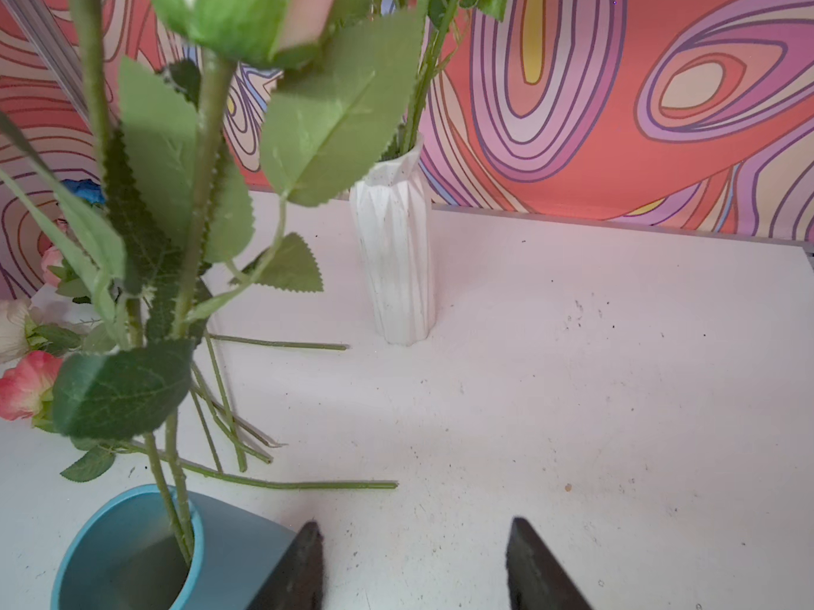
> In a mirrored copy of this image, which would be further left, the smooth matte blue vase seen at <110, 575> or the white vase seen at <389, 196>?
the white vase
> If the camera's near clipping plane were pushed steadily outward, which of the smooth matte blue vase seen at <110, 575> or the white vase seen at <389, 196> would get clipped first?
the smooth matte blue vase
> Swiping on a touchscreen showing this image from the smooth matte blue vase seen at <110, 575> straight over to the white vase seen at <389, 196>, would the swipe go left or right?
right
